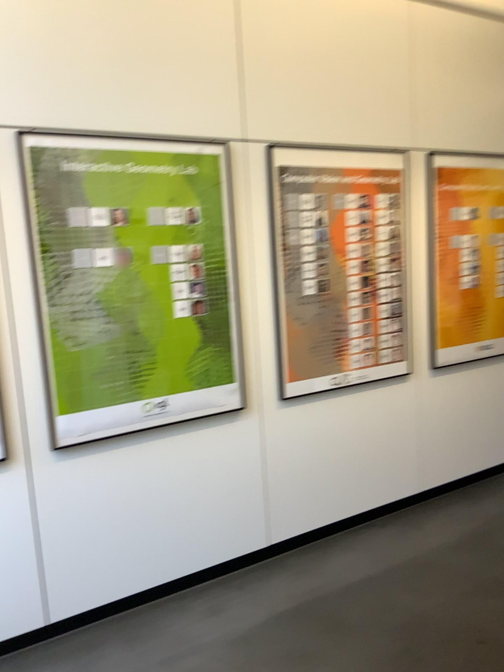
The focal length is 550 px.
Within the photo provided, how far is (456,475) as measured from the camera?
12.0 feet

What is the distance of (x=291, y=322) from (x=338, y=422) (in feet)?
2.18

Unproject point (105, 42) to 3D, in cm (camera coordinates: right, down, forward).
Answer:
(-61, -119, 230)

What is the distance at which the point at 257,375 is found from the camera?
9.22 ft

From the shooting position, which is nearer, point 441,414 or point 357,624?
point 357,624

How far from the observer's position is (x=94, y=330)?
2.37 metres

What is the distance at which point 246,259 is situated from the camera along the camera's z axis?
2717 millimetres

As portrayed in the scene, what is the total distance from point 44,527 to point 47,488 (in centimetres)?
17

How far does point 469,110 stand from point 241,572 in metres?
2.99

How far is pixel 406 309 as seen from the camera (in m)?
3.26

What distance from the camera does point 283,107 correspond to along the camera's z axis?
2754 millimetres

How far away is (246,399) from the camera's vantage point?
2801 mm

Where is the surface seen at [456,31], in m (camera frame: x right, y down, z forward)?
(1.22, -1.76, 3.29)

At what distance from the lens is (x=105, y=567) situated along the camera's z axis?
8.22 feet

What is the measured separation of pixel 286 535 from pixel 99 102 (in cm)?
231

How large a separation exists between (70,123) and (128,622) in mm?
2162

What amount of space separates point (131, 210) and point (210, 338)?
2.26 ft

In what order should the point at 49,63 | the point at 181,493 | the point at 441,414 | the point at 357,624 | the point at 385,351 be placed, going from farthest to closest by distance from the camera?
the point at 441,414
the point at 385,351
the point at 181,493
the point at 357,624
the point at 49,63

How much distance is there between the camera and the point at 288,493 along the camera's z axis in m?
2.98

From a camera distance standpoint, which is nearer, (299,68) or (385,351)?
(299,68)

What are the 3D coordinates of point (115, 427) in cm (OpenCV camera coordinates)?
(-60, 44, 244)

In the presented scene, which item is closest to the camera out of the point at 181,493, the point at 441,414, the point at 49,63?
the point at 49,63
